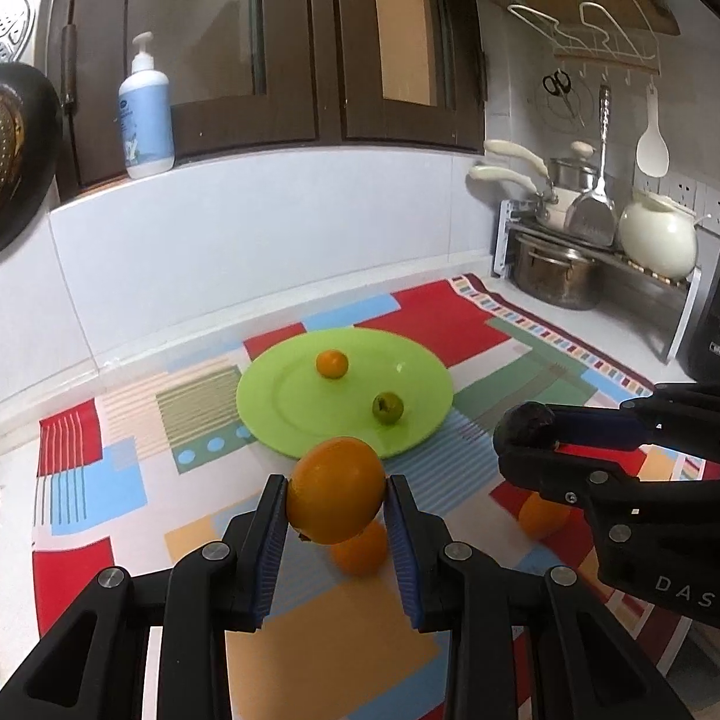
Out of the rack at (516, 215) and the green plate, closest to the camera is the green plate.
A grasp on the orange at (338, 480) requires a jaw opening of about 3.0 cm.
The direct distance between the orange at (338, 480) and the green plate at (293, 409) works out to 25.0 cm.
